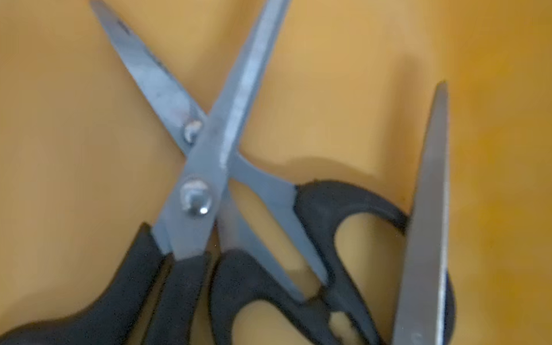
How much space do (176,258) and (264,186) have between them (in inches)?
1.13

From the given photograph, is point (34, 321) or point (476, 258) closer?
point (34, 321)

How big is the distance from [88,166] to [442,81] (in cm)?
9.6

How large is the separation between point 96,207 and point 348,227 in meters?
0.067

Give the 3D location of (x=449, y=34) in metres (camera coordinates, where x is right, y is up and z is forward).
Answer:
(0.044, 0.033, 0.117)

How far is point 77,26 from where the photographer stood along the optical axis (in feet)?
0.326

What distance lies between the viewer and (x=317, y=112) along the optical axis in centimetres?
11.1

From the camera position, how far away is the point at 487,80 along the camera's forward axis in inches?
4.39

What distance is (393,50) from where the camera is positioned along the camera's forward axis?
4.64 inches

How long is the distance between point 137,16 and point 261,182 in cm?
5.3

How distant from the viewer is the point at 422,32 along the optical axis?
0.119 meters

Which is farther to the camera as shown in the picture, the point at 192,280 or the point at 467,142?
the point at 467,142

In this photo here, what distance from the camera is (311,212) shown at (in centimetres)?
10.3

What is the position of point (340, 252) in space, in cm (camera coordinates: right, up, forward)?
(1.6, -2.1, 10.6)

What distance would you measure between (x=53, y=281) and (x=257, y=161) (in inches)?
2.41

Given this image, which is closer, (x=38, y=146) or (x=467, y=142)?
(x=38, y=146)

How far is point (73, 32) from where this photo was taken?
99mm

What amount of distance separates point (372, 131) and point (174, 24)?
0.060 m

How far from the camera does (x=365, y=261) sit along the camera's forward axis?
0.108m

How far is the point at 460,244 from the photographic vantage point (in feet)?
0.368

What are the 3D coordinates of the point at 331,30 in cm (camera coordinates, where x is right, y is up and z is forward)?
(1.4, 3.6, 11.5)
